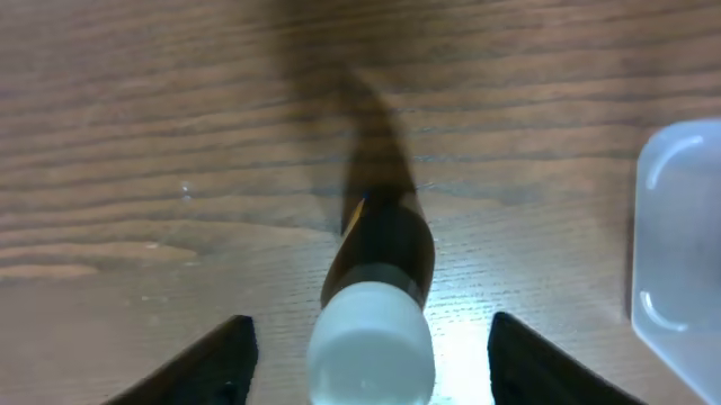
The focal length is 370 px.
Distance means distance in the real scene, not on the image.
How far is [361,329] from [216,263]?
14.5 centimetres

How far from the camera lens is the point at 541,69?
167 millimetres

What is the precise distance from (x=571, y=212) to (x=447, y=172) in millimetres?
65

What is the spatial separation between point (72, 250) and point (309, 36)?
0.579 ft

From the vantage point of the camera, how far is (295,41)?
0.171 meters

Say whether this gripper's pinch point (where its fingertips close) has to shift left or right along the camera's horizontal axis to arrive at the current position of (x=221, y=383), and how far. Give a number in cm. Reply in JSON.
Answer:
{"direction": "left", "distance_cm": 2.8}

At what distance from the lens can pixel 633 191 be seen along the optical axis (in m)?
0.177

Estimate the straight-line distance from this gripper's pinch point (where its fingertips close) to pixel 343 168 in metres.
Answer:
0.102

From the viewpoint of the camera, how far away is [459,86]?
0.171 m

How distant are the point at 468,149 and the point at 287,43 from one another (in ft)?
0.326

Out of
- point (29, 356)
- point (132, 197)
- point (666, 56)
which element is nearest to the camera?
point (666, 56)

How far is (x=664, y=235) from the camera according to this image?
7.11 inches

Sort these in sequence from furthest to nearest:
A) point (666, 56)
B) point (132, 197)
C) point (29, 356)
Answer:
point (29, 356)
point (132, 197)
point (666, 56)

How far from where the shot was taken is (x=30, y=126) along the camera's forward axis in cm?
18.9

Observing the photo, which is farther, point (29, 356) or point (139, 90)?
point (29, 356)

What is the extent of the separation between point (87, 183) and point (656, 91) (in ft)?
0.940

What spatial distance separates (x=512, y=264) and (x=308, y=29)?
15.4 centimetres

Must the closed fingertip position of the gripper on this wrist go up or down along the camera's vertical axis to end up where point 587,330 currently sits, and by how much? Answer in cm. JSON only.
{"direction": "down", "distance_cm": 3.5}

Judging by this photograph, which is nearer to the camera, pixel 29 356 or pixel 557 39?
pixel 557 39

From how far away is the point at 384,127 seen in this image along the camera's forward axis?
0.582ft

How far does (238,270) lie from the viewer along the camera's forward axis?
7.87 inches

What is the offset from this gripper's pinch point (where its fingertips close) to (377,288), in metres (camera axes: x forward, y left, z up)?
(-0.005, -0.005, 0.012)

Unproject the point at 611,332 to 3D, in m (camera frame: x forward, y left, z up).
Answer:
(0.194, -0.133, -0.070)

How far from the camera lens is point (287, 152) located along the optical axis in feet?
0.601

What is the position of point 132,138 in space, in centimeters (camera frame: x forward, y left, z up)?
(18.7, 11.9, 3.3)

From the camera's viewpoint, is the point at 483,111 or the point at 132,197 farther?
the point at 132,197

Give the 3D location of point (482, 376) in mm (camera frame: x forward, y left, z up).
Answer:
(205, -67, -98)
